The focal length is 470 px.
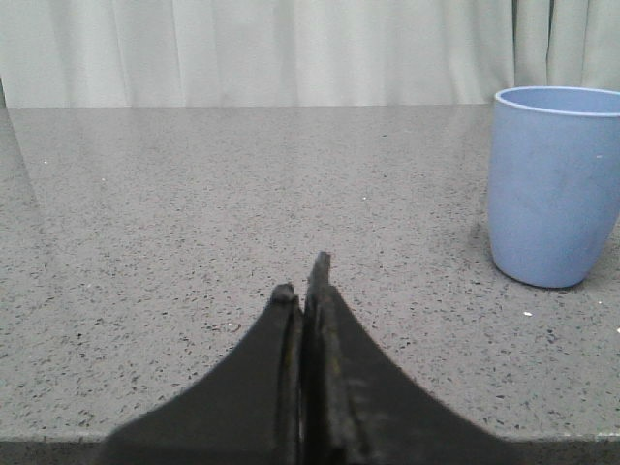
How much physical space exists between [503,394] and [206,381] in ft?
0.572

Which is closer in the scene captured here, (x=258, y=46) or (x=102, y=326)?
(x=102, y=326)

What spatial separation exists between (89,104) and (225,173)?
0.423 m

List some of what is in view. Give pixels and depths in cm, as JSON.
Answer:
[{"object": "blue cup", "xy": [552, 184], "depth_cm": 24.8}]

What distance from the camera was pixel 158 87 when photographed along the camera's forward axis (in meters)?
0.757

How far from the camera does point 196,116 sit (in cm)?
70.9

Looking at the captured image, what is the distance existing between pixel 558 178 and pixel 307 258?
0.155 meters

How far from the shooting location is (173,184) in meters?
0.448

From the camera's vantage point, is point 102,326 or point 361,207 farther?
point 361,207

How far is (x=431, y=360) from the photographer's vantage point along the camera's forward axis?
0.740 ft

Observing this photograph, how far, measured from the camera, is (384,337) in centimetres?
24.2

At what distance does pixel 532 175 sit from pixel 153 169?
0.370 meters

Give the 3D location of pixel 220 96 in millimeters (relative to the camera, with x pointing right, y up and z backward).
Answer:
(-145, 183, -761)

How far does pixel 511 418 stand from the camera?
0.637ft

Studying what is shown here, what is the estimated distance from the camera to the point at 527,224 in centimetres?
26.6

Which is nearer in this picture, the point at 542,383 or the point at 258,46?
the point at 542,383

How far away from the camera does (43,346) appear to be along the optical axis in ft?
0.784

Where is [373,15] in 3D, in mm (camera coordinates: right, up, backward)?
(94, 292, -714)
